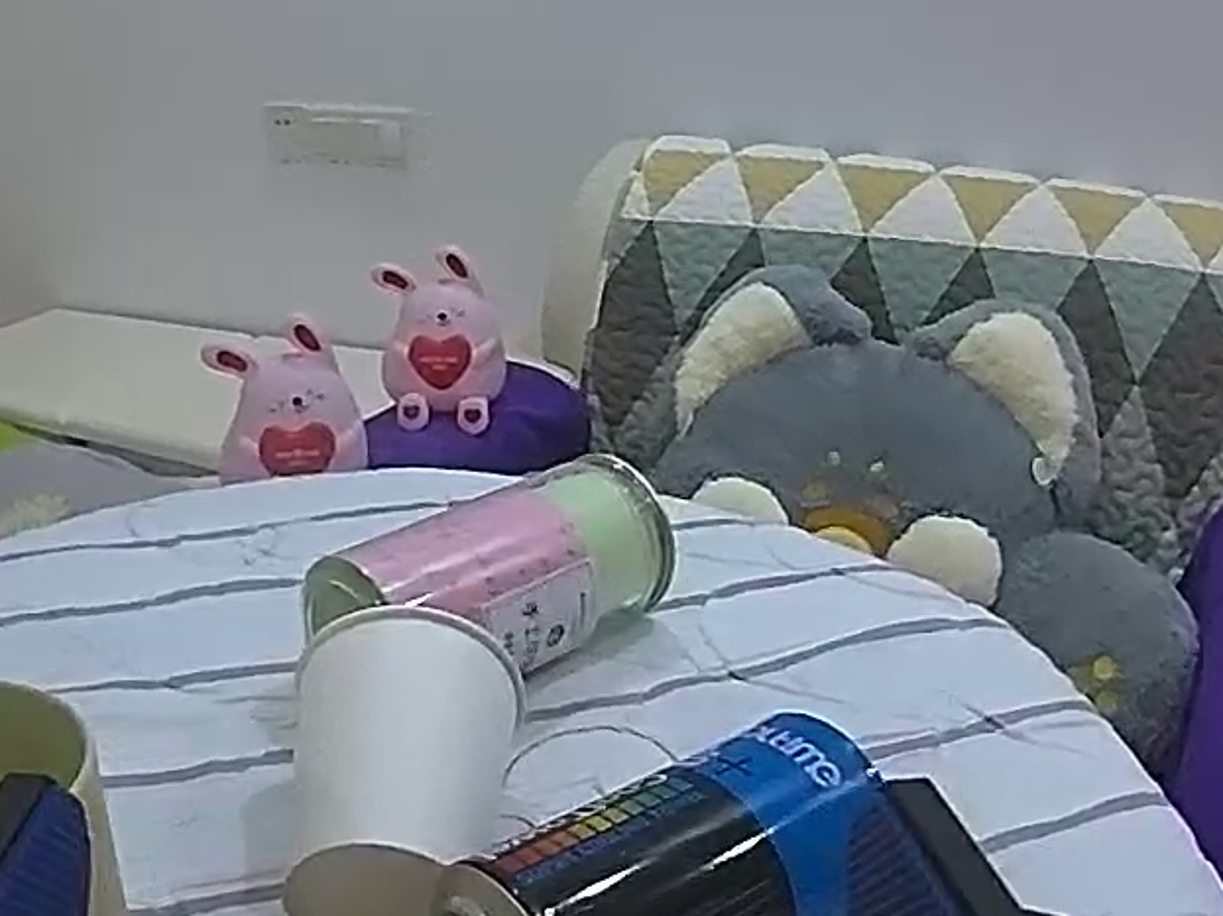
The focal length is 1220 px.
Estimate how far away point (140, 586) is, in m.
0.51
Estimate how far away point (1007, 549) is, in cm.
87.0
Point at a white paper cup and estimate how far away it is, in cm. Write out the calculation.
Location: (411, 700)
Opposite edges: (295, 779), (501, 793)
Span in the image = √((501 - 295)² + (793 - 779)²) = 206 px
True span ≈ 5.5 cm
Depth = focal length · true span / span in the image = 1220 · 5.5 / 206 = 32.6 cm
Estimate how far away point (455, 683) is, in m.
0.34
